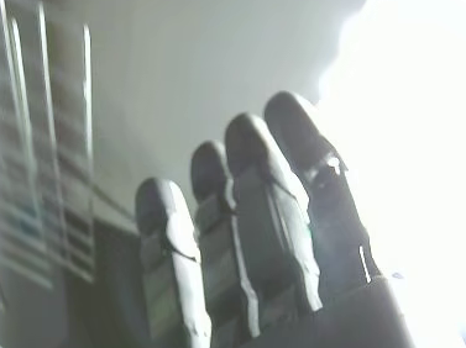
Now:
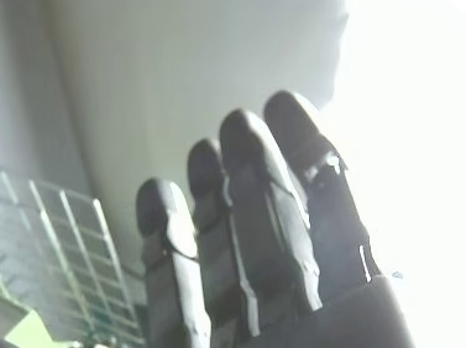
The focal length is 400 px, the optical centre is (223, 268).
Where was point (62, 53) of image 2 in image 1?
out of view
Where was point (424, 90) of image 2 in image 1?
[449, 37]
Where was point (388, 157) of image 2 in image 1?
[390, 102]
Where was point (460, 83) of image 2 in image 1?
out of view
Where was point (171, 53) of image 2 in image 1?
out of view
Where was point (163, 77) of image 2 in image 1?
out of view
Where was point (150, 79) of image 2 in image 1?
out of view
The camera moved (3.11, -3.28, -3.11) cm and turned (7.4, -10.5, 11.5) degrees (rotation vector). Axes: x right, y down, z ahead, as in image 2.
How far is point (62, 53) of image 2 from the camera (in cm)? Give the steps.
In image 1: out of view, so can't triangulate
Depth ≈ 37.7 cm
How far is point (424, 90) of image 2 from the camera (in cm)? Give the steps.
In image 1: (449, 37)
Lens distortion: small
With the camera's turn undone = (449, 37) rotated by (-7.4, 10.5, -11.5) degrees = (484, 31)
Disparity in x = 484 − 424 = 60 px
Pixels from centre = 484 − 223 = 261 px
Depth = (focal length × move right − pixels from centre × move ahead) ÷ disparity = (400 × 3.11 − 261 × (-3.11)) ÷ 60 = (1244 − (-811.71)) ÷ 60 = 2055.71 ÷ 60 = 34.3 cm
